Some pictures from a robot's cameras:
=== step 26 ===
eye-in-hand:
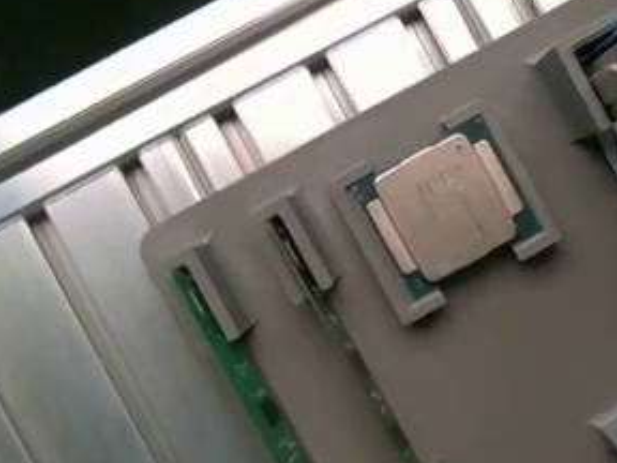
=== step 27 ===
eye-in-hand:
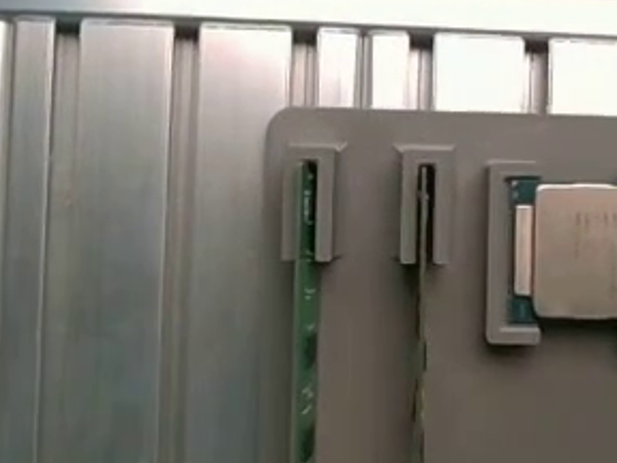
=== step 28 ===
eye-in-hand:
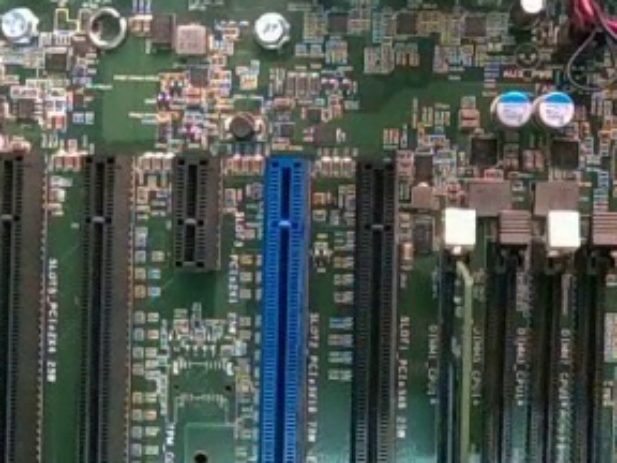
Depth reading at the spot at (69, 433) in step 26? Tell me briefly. Estimated at 33.3 cm.
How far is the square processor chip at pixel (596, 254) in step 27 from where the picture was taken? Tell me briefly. 25.9 cm from the camera.
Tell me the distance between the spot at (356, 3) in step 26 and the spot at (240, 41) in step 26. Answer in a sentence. I get 4.6 cm.
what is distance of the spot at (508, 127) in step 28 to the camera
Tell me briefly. Roughly 18.4 cm from the viewpoint.
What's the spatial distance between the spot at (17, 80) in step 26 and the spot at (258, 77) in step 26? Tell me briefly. Best guess: 95.2 cm.
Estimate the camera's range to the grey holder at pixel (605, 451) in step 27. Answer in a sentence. That's 27.3 cm.
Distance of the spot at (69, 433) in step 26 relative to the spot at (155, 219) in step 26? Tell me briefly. Estimated: 8.5 cm.
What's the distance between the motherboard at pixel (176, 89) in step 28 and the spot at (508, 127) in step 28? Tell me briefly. Just about 7.7 cm.
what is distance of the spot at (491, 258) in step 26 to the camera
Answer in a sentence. The spot at (491, 258) in step 26 sits about 30.4 cm away.
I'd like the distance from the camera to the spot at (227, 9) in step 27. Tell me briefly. Around 28.9 cm.
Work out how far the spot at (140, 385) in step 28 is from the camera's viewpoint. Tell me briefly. 20.5 cm.
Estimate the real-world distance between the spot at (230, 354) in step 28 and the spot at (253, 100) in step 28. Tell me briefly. About 5.9 cm apart.
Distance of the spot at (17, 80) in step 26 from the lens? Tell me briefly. Close to 118.7 cm.
